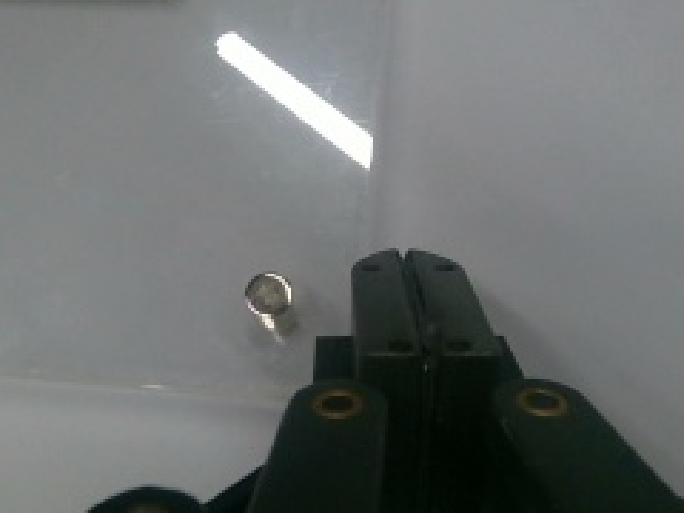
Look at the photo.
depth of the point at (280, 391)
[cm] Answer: 10.9 centimetres
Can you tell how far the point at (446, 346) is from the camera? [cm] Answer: 7.7 centimetres
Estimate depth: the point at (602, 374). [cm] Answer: 10.8 centimetres
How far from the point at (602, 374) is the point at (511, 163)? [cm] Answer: 4.4 centimetres
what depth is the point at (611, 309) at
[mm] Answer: 112 millimetres
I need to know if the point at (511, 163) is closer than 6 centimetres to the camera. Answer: No
